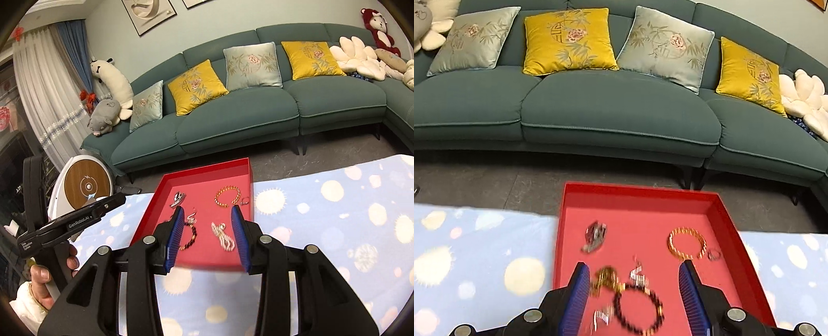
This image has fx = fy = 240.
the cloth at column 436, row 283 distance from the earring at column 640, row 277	267 millimeters
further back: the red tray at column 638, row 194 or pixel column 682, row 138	pixel column 682, row 138
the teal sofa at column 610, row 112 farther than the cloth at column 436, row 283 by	574 millimeters
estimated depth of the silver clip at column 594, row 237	310 millimeters
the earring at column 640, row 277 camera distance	283 millimeters
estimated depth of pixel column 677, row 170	1208 millimeters
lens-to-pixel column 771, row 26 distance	1255 millimeters
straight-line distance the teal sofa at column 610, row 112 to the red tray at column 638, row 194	488 millimeters
